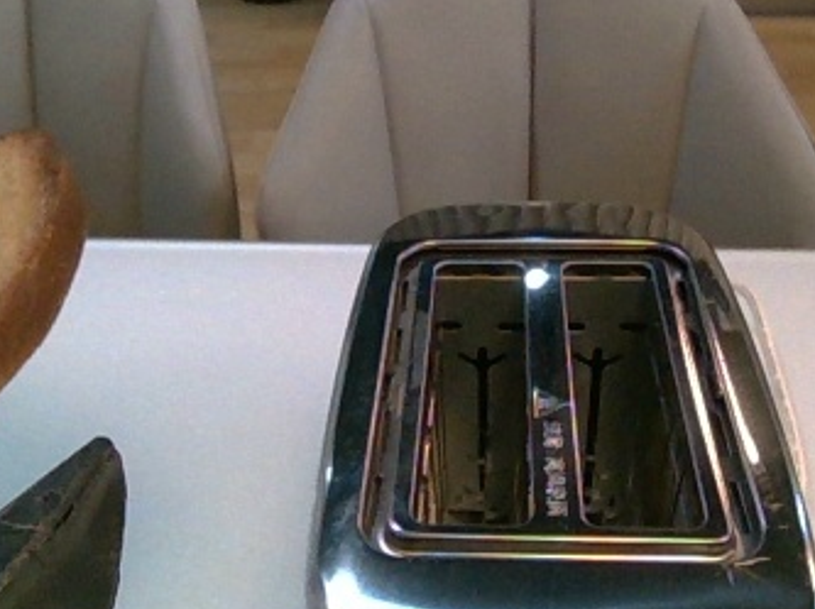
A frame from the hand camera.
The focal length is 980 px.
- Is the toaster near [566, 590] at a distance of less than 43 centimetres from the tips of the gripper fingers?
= yes
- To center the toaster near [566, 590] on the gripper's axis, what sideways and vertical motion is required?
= right 2.6 centimetres and down 14.9 centimetres
